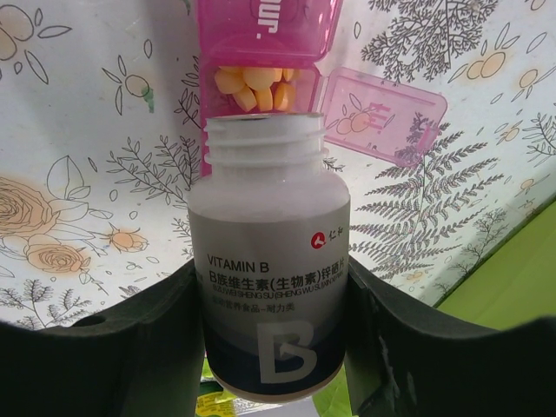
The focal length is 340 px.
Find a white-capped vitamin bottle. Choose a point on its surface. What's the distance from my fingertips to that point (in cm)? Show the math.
Where the fingertips would meet: pixel (275, 256), depth ≈ 14.9 cm
White-capped vitamin bottle: pixel (269, 215), depth ≈ 8.6 cm
Ahead = object depth − fingertip depth = 8.6 − 14.9 = -6.3 cm
Right of the fingertips ≈ -0.1 cm
Down from the fingertips ≈ -1.8 cm
Distance = √(ahead² + right² + down²) = √((-6.3)² + (-0.1)² + (-1.8)²) = 6.6 cm
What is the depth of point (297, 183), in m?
0.091
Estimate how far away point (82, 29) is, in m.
0.105
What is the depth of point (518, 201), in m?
0.229
